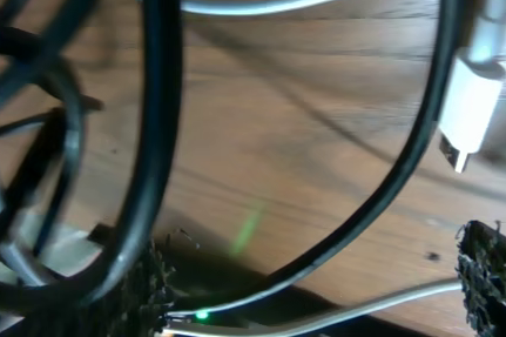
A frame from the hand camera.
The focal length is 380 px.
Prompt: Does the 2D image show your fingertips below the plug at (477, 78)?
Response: yep

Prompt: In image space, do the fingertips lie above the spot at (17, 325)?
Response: yep

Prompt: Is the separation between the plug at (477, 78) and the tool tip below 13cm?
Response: yep

